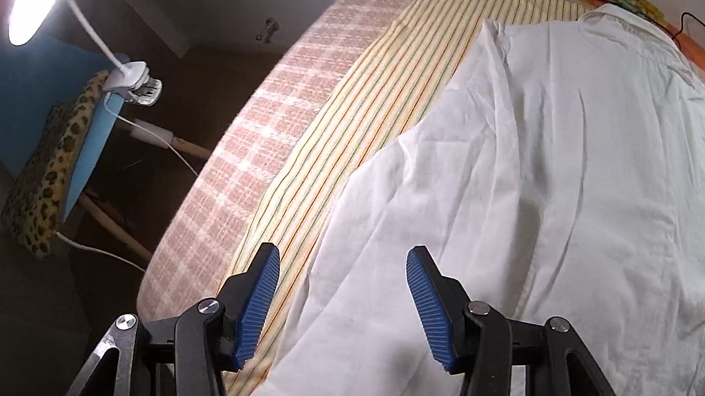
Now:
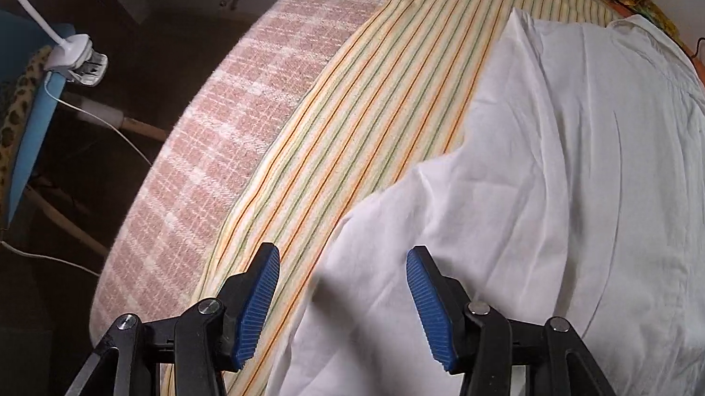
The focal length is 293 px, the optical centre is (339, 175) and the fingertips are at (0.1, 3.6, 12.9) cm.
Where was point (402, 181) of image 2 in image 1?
[386, 148]
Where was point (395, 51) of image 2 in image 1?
[391, 65]
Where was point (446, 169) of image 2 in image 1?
[414, 134]
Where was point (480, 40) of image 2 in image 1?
[458, 48]
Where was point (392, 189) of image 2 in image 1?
[379, 154]
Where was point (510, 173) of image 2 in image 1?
[463, 133]
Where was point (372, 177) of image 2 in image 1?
[372, 152]
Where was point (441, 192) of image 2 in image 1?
[412, 151]
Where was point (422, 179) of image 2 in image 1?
[401, 145]
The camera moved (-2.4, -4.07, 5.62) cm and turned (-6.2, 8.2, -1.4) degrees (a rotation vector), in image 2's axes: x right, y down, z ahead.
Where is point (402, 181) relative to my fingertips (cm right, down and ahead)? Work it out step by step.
Same point in image 1: (386, 148)
Lens distortion: small
Without the rotation = (386, 148) rotated by (6.2, -8.2, 1.4) degrees = (345, 117)
Shift in y = 117 - 181 = -64 px
Pixels from centre = 117 - 175 = -58 px
Depth = (focal length × move down - pixels from centre × move ahead) / shift = (293 × (-4.07) - (-58) × 5.62) / (-64) = (-1192.51 - (-325.96)) / (-64) = -866.55 / (-64) = 13.5 cm
Right of the camera = (x - centre x) × depth / focal length = (402 - 339) × 13.5 / 293 = 2.9 cm
Down from the camera = (y - centre y) × depth / focal length = (181 - 175) × 13.5 / 293 = 0.3 cm
Offset = (right, down, depth) - fingertips = (2.9, 0.3, 13.5) - (0.1, 3.6, 12.9) = (2.8, -3.3, 0.6) cm
If I closed now, would that point be between the fingertips? no
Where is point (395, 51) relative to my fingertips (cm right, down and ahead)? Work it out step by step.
Same point in image 1: (391, 65)
Lens distortion: small
Without the rotation = (391, 65) rotated by (6.2, -8.2, 1.4) degrees = (353, 30)
Shift in x = 353 - 395 = -42 px
Pixels from centre = 353 - 339 = 14 px
Depth = (focal length × move right - pixels from centre × move ahead) / shift = (293 × (-2.4) - 14 × 5.62) / (-42) = (-703.2 - 78.68) / (-42) = -781.88 / (-42) = 18.6 cm
Right of the camera ≈ 3.9 cm
Down from the camera ≈ -8.6 cm
Offset = (right, down, depth) - fingertips = (3.9, -8.6, 18.6) - (0.1, 3.6, 12.9) = (3.8, -12.2, 5.7) cm
If I closed now, would that point be between the fingertips? no
